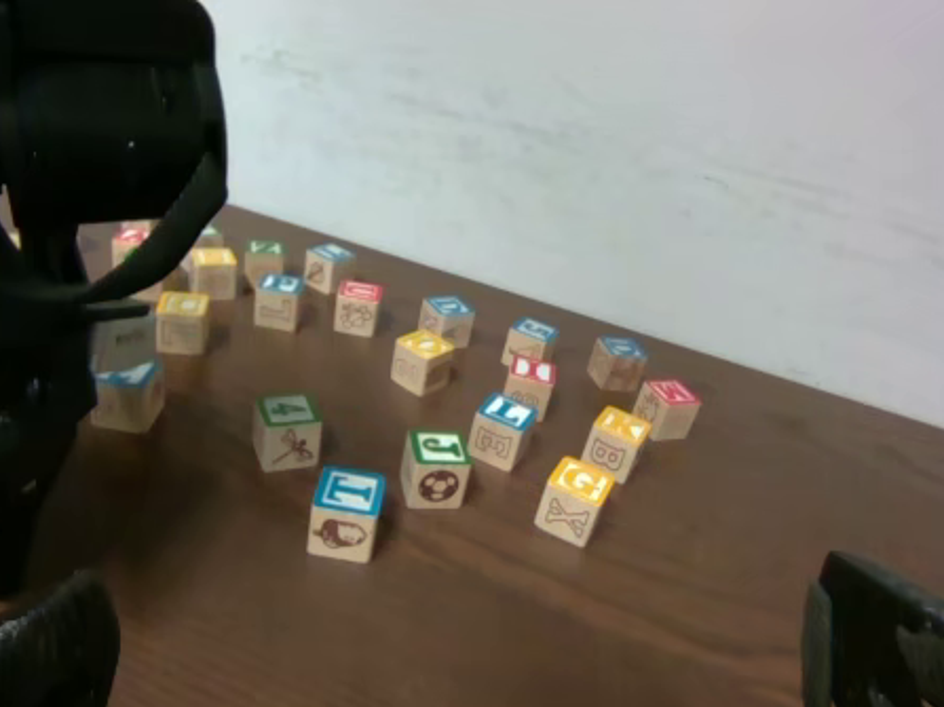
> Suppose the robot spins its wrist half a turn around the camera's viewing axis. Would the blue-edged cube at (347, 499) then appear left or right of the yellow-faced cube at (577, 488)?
right
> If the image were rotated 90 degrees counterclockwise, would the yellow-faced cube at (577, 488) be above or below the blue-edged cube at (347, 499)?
above
